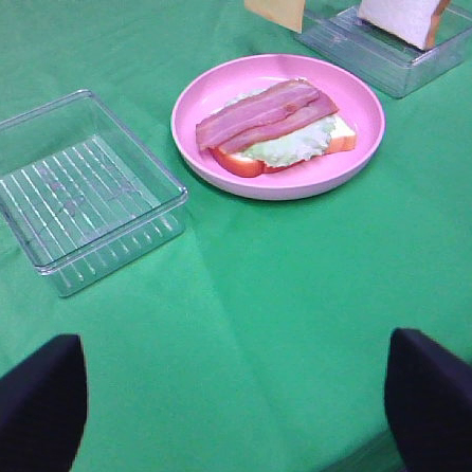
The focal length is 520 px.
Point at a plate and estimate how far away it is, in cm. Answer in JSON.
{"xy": [243, 74], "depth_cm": 58.4}
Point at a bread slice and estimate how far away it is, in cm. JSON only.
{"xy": [413, 20], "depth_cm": 62.5}
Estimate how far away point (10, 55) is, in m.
0.670
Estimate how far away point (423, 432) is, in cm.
10.1
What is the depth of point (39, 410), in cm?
9.4
